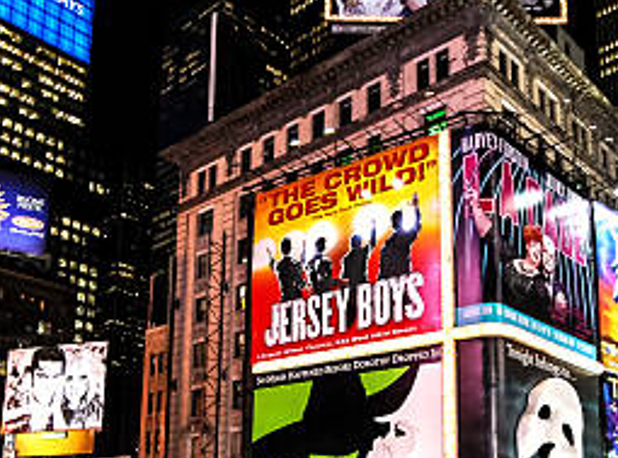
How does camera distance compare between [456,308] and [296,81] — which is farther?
[296,81]

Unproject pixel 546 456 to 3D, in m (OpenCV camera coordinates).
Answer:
(11.67, 11.16, 39.26)

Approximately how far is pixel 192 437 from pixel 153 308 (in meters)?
17.1

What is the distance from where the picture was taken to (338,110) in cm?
5580

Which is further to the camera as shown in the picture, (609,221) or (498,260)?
(609,221)

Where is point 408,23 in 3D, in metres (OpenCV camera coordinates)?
(5.89, -11.90, 50.75)

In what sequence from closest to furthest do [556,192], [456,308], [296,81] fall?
[456,308], [556,192], [296,81]

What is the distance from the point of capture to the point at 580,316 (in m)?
45.6

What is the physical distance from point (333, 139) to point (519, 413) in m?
23.3

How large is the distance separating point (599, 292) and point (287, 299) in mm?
18502

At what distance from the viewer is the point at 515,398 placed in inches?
1496

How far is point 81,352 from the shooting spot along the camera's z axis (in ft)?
203

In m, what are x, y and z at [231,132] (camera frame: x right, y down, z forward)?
(-5.71, -6.98, 63.20)

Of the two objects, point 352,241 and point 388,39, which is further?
point 388,39

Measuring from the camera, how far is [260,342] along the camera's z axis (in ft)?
151

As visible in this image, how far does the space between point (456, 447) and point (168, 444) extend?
88.6 feet

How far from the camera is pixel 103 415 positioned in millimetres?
59264

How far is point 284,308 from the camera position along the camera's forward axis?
45.5 metres

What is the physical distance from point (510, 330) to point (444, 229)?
19.4ft

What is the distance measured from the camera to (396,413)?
39.1 meters

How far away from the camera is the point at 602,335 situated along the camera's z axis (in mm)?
47494

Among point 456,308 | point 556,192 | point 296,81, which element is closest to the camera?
point 456,308

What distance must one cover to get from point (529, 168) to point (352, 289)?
11235 millimetres
